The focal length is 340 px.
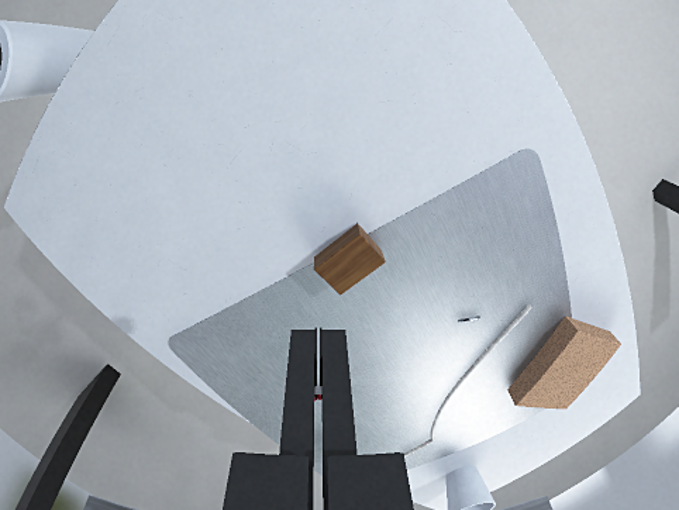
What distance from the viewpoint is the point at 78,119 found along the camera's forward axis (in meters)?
0.230

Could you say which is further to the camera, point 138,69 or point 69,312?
point 69,312

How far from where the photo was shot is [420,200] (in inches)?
11.19

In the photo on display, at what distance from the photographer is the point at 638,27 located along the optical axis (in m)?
0.841

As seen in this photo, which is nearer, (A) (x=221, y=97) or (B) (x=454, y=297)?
(A) (x=221, y=97)

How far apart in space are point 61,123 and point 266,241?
0.235m

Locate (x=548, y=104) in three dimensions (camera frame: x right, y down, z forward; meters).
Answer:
(0.188, -0.130, 0.246)

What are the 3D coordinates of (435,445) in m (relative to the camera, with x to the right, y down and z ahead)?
(0.151, 0.295, 0.462)

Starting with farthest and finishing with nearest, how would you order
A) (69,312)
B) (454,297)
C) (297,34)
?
1. (69,312)
2. (454,297)
3. (297,34)

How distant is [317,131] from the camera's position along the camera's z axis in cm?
25.4

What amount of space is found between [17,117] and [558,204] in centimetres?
177.2

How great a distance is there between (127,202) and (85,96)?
0.109 metres

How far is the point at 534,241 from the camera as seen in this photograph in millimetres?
307

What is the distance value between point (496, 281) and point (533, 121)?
159mm

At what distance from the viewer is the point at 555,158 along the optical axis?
0.269 meters

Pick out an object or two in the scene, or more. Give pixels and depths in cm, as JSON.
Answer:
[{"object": "block", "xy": [348, 259], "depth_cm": 27.9}, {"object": "box", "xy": [564, 365], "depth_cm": 35.4}, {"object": "cup", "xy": [466, 493], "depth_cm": 45.4}]

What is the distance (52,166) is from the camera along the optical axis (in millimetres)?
247

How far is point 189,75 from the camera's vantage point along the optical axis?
226mm
